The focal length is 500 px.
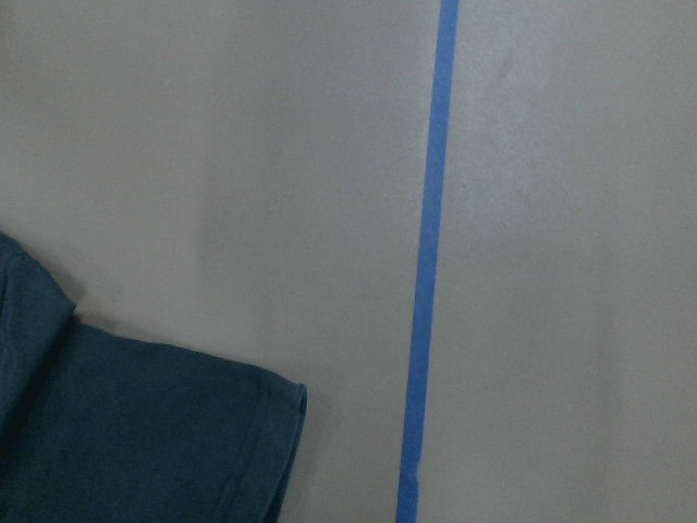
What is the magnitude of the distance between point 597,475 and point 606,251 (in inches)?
4.32

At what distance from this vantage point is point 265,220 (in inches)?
10.86

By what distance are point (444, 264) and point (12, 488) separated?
252 millimetres

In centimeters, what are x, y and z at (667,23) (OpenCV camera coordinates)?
(17.5, -13.0, 27.6)

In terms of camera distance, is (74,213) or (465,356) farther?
(74,213)

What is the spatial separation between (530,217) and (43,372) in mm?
270

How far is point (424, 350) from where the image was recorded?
10.13 inches

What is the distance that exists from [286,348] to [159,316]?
2.84 inches

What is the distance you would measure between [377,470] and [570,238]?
153 mm

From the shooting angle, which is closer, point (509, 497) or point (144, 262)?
point (509, 497)

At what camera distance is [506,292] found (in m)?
0.26

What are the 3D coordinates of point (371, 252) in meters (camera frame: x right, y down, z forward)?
(0.012, -0.004, 0.268)

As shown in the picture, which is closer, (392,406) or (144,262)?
(392,406)

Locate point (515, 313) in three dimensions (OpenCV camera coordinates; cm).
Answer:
(8.4, 2.7, 25.6)

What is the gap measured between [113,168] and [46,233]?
0.173ft

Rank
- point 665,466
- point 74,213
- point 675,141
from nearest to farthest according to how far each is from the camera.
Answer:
1. point 665,466
2. point 675,141
3. point 74,213

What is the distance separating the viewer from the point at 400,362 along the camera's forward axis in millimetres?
257

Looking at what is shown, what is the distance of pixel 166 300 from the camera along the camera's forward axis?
0.27 metres

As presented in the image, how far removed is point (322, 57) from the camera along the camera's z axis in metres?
0.29

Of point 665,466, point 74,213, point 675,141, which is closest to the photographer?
point 665,466

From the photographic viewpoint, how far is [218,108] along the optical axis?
0.947 feet

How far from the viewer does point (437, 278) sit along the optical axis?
0.862ft

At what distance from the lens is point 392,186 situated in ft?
0.90
